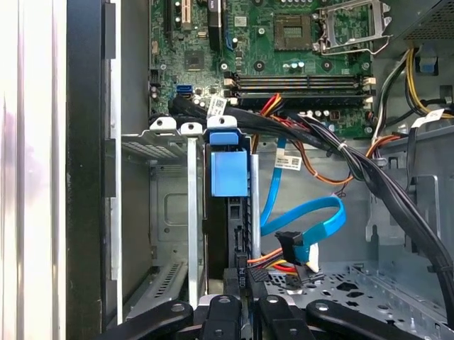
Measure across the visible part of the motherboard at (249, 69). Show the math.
Real size ≈ 24.5 cm
Opposite edges: (150, 69), (371, 69)
Size in pixels = 371 - 150 = 221 px
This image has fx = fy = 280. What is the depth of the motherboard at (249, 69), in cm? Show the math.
Distance from the camera = focal length · real size / size in pixels = 280 · 24.5 / 221 = 31.0 cm
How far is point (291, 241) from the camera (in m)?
0.173
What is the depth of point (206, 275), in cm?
16.6
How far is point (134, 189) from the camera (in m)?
0.254
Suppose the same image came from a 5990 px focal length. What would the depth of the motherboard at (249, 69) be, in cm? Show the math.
Distance from the camera = focal length · real size / size in pixels = 5990 · 24.5 / 221 = 664.0 cm
